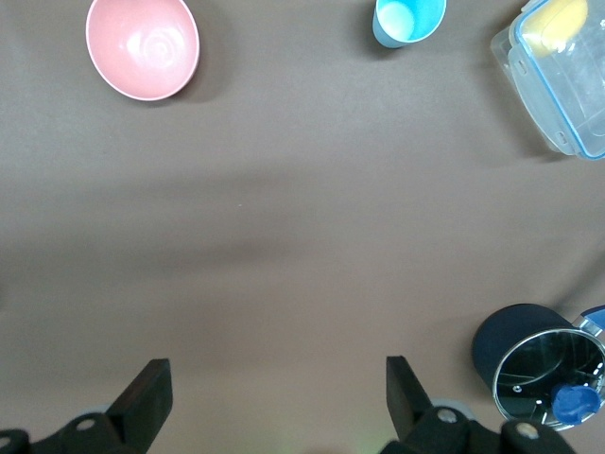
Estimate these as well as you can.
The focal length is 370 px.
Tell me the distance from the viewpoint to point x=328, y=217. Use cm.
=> approx. 54.2 centimetres
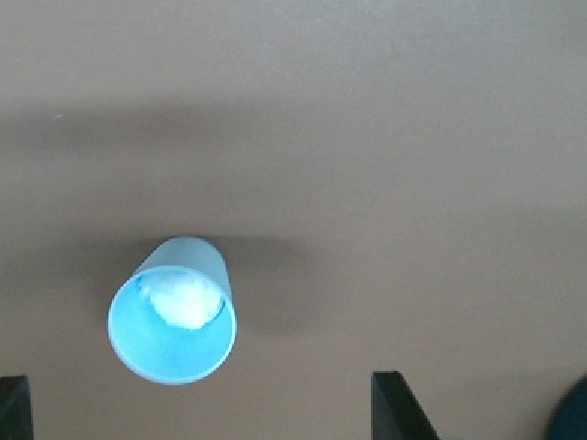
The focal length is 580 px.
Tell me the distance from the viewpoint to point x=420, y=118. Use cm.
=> approx. 39.5 centimetres
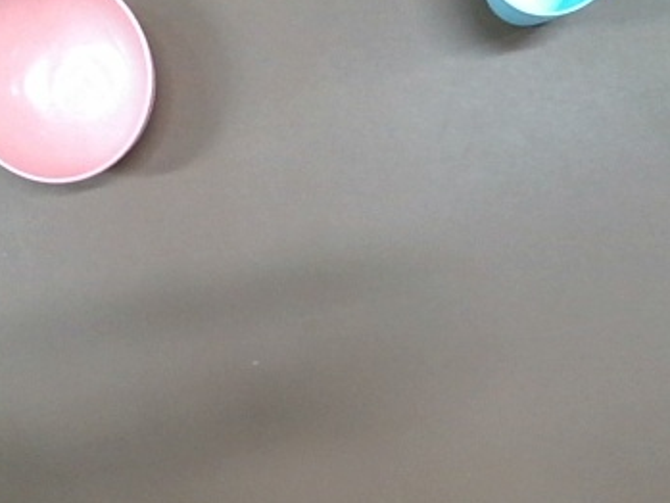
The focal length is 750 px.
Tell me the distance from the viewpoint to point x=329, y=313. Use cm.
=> approx. 53.5 centimetres
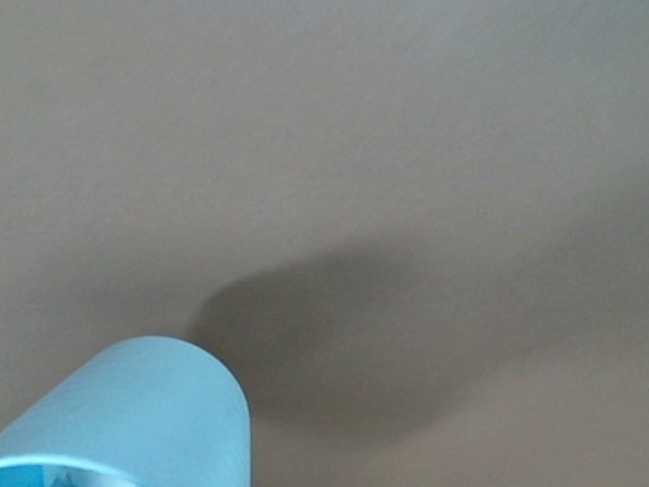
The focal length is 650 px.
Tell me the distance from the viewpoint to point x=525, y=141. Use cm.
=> approx. 22.9 centimetres
